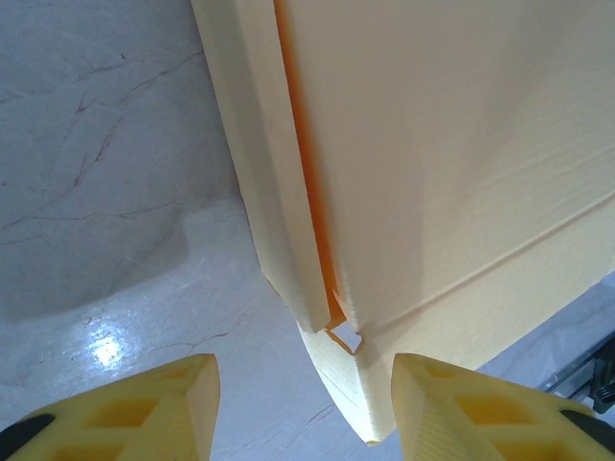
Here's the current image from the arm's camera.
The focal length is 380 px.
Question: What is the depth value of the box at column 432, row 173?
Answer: Approximately 0.092 m.

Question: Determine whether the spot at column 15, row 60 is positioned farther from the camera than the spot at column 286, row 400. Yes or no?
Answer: No.

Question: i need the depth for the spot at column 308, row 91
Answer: Approximately 0.073 m.

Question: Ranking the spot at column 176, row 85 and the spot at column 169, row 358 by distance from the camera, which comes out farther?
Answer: The spot at column 169, row 358.

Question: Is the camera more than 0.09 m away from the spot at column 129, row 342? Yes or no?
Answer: Yes.

